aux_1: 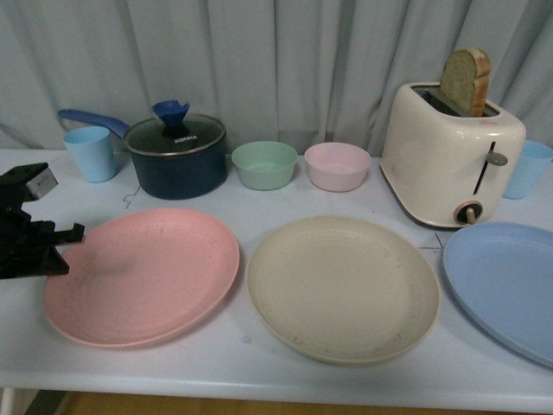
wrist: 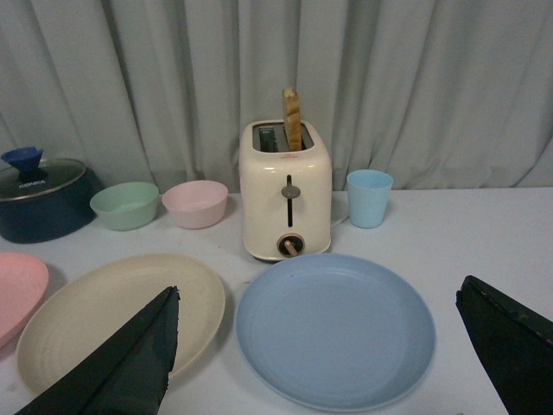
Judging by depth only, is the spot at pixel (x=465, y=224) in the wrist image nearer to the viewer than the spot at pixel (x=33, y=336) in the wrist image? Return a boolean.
False
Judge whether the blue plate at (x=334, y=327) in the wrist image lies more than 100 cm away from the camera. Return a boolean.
False
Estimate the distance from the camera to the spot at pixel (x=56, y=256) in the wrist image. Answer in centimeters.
56.6
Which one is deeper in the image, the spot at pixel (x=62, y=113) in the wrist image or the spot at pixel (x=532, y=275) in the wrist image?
spot at pixel (x=62, y=113) in the wrist image
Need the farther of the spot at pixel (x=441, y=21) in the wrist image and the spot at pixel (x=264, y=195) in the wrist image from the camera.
spot at pixel (x=441, y=21) in the wrist image
